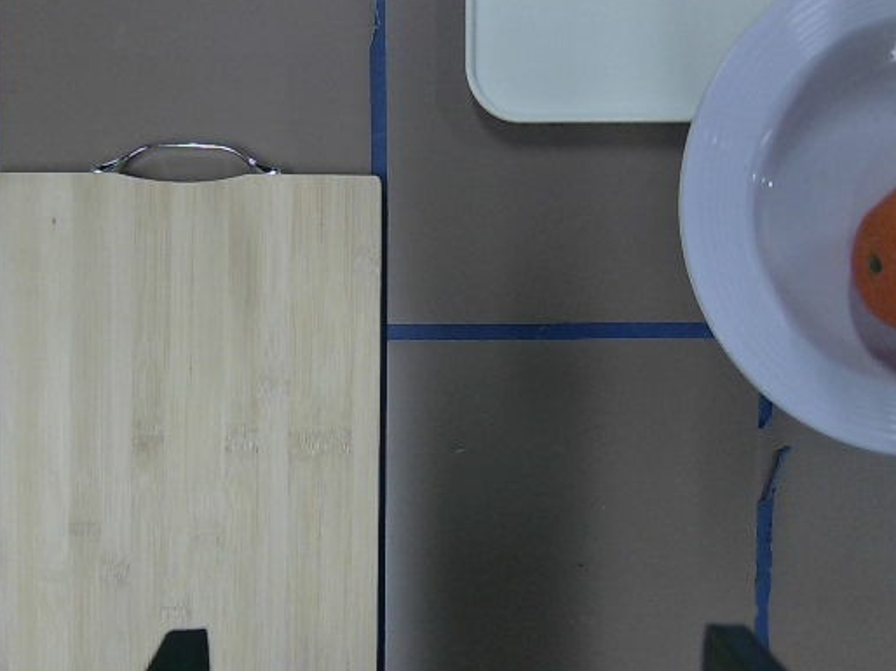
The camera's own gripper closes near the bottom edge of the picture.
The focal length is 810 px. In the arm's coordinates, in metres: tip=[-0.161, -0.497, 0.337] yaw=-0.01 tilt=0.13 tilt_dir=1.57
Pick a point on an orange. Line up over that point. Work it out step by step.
Orange: pixel (895, 260)
Spot straight below the gripper: (412, 458)
Error right in the image ≈ 0.215 m
Error up in the image ≈ 0.100 m
Image right, in the arm's axes = (cos(yaw), sin(yaw)) = (cos(-0.01), sin(-0.01)) = (1.000, -0.010)
Image up, in the arm's axes = (-sin(yaw), cos(yaw)) = (0.010, 1.000)
Move = error right × image right + error up × image up = 0.215 × (1.000, -0.010) + 0.100 × (0.010, 1.000) = (0.216, 0.098) m
Target = tip + move = (-0.161, -0.497) + (0.216, 0.098) = (0.055, -0.399) m
Distance to move = √(0.216² + 0.098²) = 0.237 m
Lined up already (within 0.02 m)? 0.237 ≥ 0.02, so no
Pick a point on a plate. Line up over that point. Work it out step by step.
Plate: pixel (818, 119)
Spot straight below the gripper: (412, 458)
Error right in the image ≈ 0.191 m
Error up in the image ≈ 0.169 m
Image right, in the arm's axes = (cos(yaw), sin(yaw)) = (cos(-0.01), sin(-0.01)) = (1.000, -0.010)
Image up, in the arm's axes = (-sin(yaw), cos(yaw)) = (0.010, 1.000)
Move = error right × image right + error up × image up = 0.191 × (1.000, -0.010) + 0.169 × (0.010, 1.000) = (0.193, 0.167) m
Target = tip + move = (-0.161, -0.497) + (0.193, 0.167) = (0.032, -0.330) m
Distance to move = √(0.193² + 0.167²) = 0.255 m
Lined up already (within 0.02 m)? 0.255 ≥ 0.02, so no
